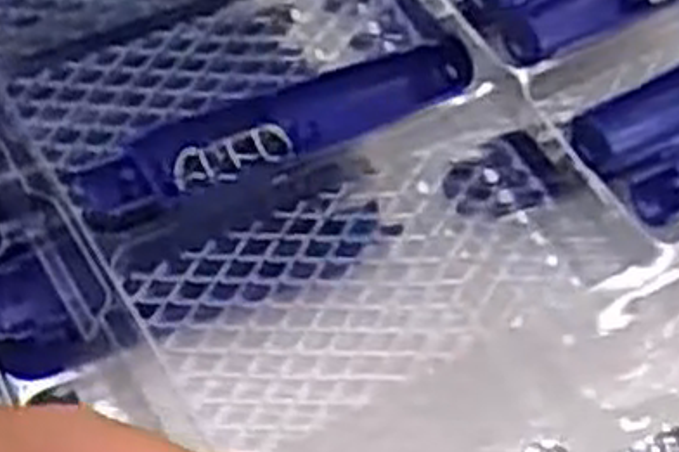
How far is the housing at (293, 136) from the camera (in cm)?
53.7
